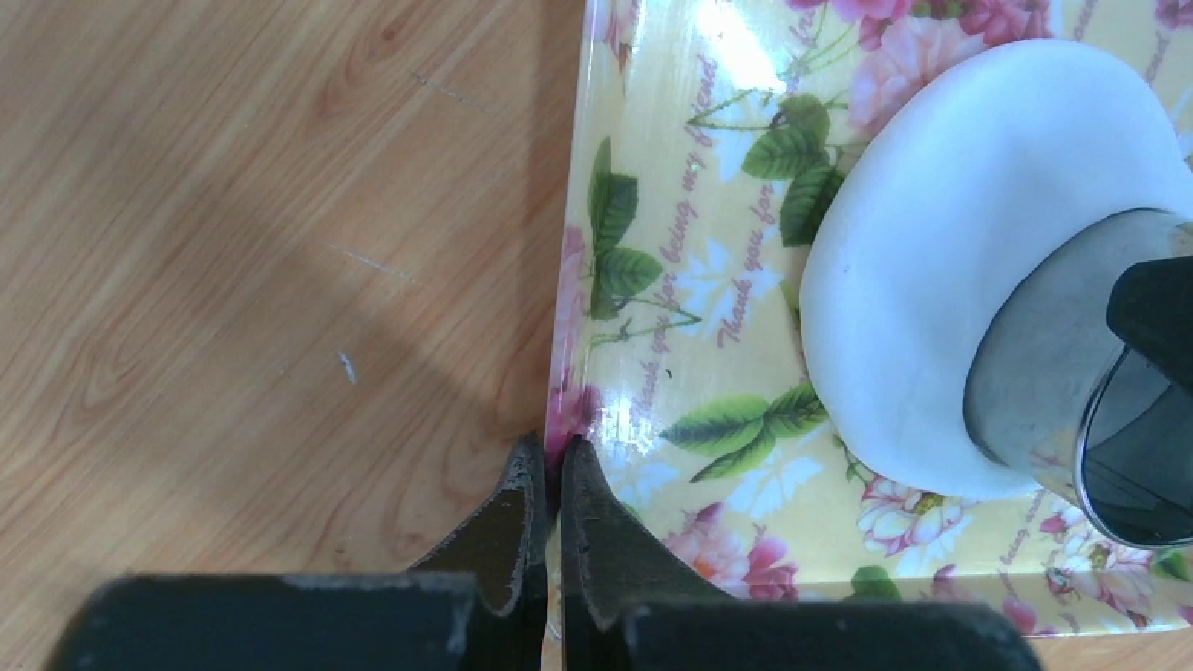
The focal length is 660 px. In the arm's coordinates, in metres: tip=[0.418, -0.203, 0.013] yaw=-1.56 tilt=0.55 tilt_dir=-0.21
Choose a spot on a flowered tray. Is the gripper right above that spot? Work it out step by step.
Flowered tray: at (741, 92)
Where the gripper would land: (553, 448)
Gap right in the picture ~ 0.035 m
Gap up in the picture ~ 0.077 m
Picture right, in the arm's axes = (cos(yaw), sin(yaw)) = (cos(-1.56), sin(-1.56)) = (0.011, -1.000)
Picture up, in the arm's axes = (-sin(yaw), cos(yaw)) = (1.000, 0.011)
Move = gap right * picture right + gap up * picture up = 0.035 * (0.011, -1.000) + 0.077 * (1.000, 0.011) = (0.077, -0.034) m
Goal = tip + move = (0.418, -0.203) + (0.077, -0.034) = (0.495, -0.237) m
Distance to move = sqrt(0.077**2 + (-0.034)**2) = 0.084 m
Lined up (within 0.02 m)? 0.084 >= 0.02, so no
